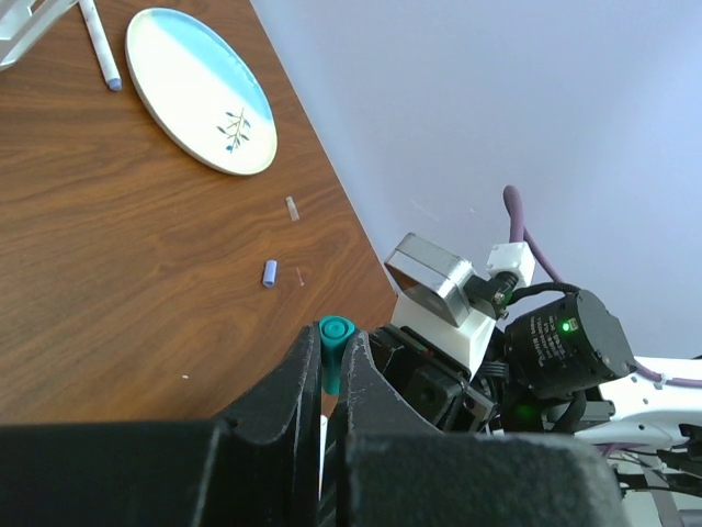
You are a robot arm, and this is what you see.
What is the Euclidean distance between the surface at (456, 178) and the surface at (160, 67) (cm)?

46.3

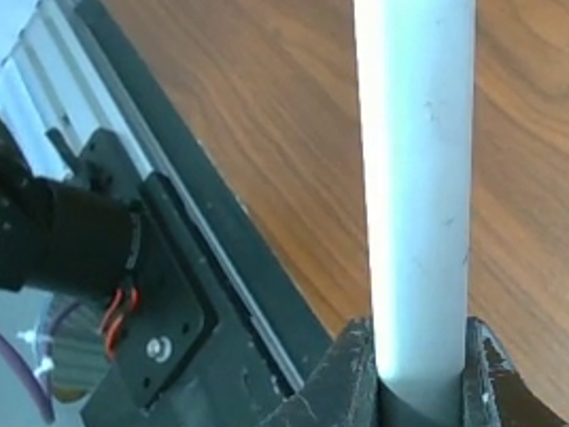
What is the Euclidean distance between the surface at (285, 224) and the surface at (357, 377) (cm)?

32.8

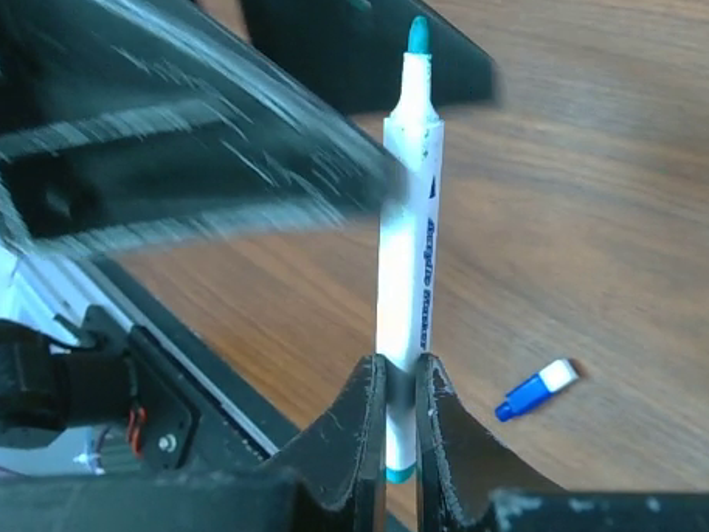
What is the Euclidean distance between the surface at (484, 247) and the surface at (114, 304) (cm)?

39.6

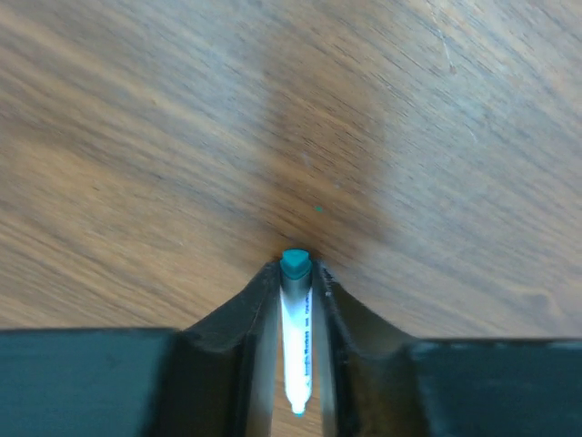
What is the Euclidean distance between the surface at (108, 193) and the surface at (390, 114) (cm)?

11.0

